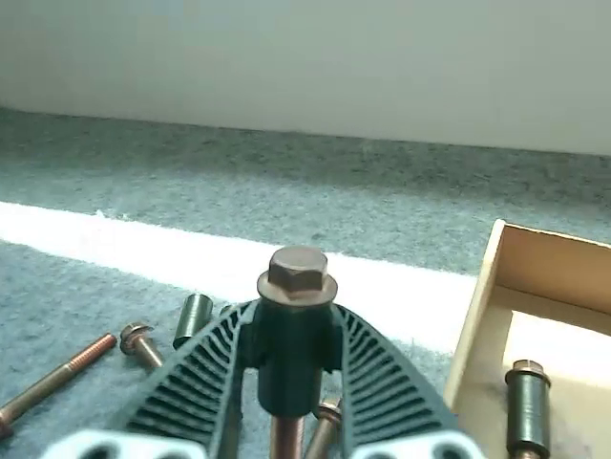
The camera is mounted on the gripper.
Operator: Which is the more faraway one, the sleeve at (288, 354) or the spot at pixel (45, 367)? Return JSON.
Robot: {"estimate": "spot at pixel (45, 367)"}
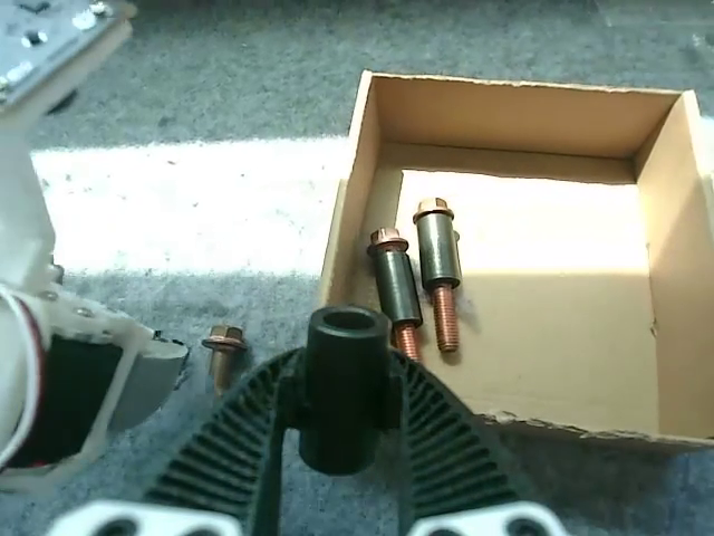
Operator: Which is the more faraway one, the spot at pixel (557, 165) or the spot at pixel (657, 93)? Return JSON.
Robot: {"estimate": "spot at pixel (557, 165)"}
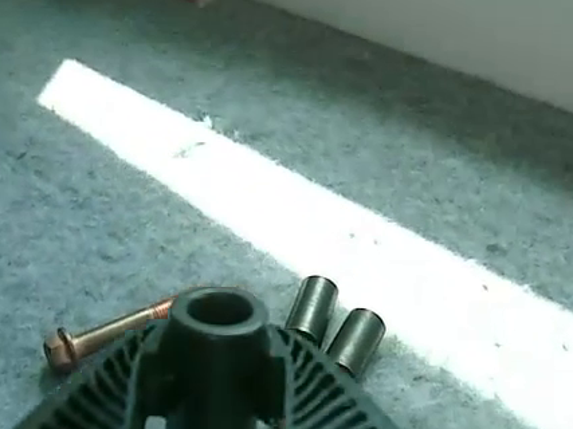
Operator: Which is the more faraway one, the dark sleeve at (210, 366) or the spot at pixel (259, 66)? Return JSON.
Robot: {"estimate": "spot at pixel (259, 66)"}
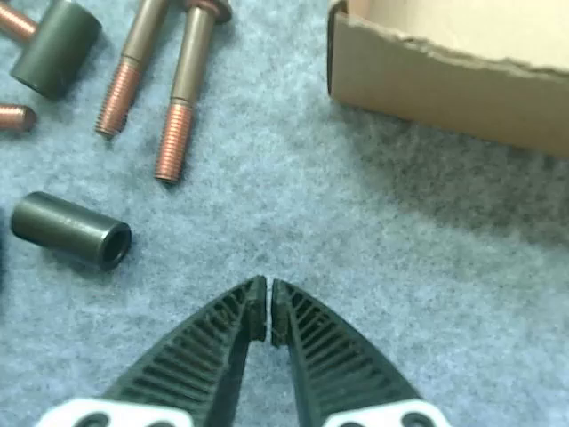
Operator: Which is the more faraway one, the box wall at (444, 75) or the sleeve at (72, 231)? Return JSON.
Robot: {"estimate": "sleeve"}
